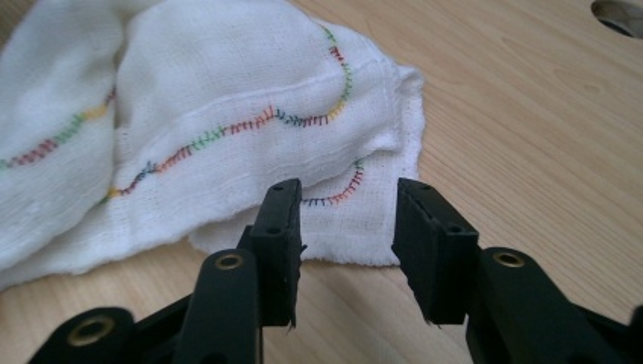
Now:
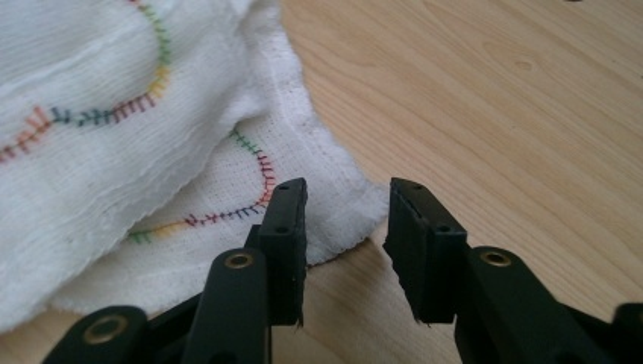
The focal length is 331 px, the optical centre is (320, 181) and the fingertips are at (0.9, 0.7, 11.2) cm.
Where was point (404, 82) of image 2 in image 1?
[485, 96]
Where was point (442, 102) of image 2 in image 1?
[516, 113]
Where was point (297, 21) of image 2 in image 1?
[402, 50]
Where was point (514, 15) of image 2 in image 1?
[584, 49]
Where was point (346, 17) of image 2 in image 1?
[439, 48]
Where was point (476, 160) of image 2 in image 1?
[546, 157]
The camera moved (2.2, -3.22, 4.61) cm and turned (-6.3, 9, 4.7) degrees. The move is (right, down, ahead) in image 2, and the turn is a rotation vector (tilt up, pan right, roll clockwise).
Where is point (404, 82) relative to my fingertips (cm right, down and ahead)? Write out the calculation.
In image 1: (485, 96)
Lens distortion: small, but the point shifts too little to triangulate reliably
Depth by eye ≈ 15.1 cm
Right of the camera = (x - centre x) · depth / focal length = (404 - 320) · 15.1 / 331 = 3.8 cm
Down from the camera = (y - centre y) · depth / focal length = (82 - 181) · 15.1 / 331 = -4.5 cm
Offset = (right, down, depth) - fingertips = (3.8, -4.5, 15.1) - (0.9, 0.7, 11.2) = (2.9, -5.2, 3.9) cm
If I closed now, would that point be between the fingertips? no
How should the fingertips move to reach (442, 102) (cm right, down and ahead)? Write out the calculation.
In image 1: (516, 113)
Lens distortion: small
Corrected for the turn = (516, 113) rotated by (6.3, -9, -4.7) degrees = (449, 67)
Shift in y = 67 - 102 = -35 px
Pixels from centre = 67 - 181 = -114 px
Depth = (focal length · move down - pixels from centre · move ahead) / shift = (331 · (-3.22) - (-114) · 4.61) / (-35) = (-1065.82 - (-525.54)) / (-35) = -540.28 / (-35) = 15.4 cm
Right of the camera = (x - centre x) · depth / focal length = (442 - 320) · 15.4 / 331 = 5.7 cm
Down from the camera = (y - centre y) · depth / focal length = (102 - 181) · 15.4 / 331 = -3.7 cm
Offset = (right, down, depth) - fingertips = (5.7, -3.7, 15.4) - (0.9, 0.7, 11.2) = (4.8, -4.4, 4.2) cm
If I closed now, would that point be between the fingertips? no
